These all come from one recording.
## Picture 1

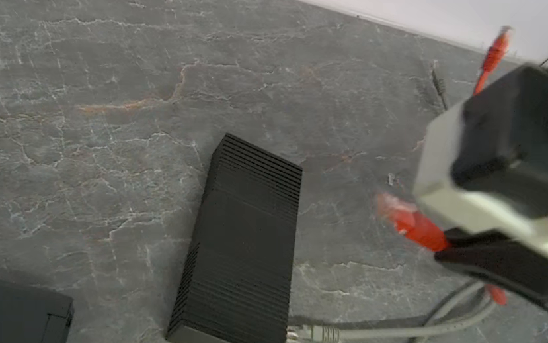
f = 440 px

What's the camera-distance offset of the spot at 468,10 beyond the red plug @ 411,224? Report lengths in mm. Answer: 415 millimeters
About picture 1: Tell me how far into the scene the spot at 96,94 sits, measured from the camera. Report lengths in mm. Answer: 323 millimeters
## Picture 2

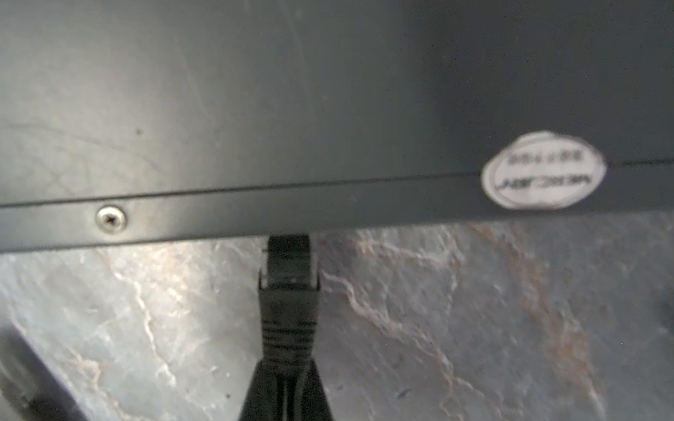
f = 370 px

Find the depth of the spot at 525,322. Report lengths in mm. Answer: 109 millimeters
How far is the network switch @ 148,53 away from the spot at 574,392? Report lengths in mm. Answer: 134 millimeters
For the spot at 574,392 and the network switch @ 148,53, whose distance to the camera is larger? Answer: the spot at 574,392
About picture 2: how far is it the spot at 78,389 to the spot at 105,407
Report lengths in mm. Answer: 9 millimeters
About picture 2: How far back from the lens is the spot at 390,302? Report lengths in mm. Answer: 102 millimeters
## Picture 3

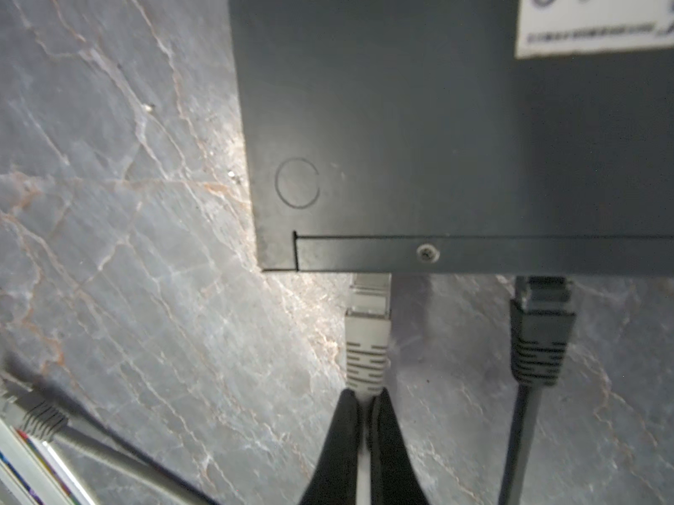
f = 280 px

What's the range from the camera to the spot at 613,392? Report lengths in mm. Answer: 93 millimeters
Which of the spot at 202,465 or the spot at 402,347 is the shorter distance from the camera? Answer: the spot at 402,347
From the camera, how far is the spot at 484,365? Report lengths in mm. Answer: 101 millimeters
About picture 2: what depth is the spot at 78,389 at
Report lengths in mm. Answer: 99 millimeters
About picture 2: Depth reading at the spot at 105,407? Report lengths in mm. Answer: 102 millimeters
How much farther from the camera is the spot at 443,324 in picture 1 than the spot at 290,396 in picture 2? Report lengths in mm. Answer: 290 millimeters
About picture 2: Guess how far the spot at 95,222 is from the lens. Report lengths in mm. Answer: 58 millimeters
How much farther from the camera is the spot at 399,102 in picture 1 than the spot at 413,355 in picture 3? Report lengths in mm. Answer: 404 millimeters
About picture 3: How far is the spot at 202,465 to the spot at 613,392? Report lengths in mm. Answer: 181 millimeters
